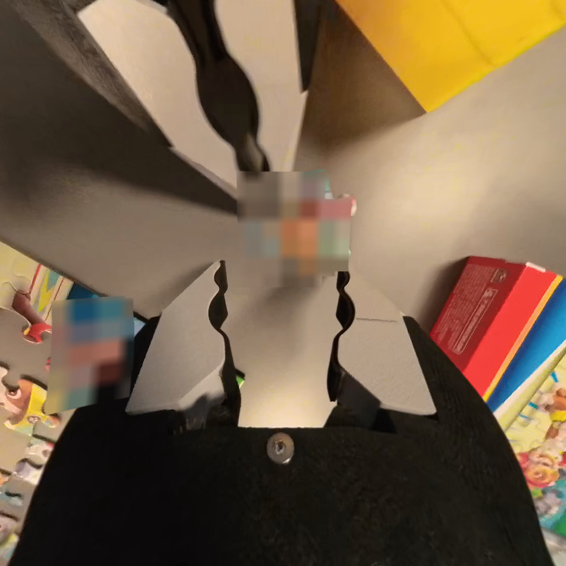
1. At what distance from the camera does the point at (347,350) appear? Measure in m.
0.077
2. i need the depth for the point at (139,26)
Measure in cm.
7.5
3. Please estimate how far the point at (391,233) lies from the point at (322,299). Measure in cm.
6.4
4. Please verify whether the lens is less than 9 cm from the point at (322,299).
Nope.
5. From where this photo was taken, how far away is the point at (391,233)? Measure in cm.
16.0
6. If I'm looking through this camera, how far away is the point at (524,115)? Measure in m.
0.146
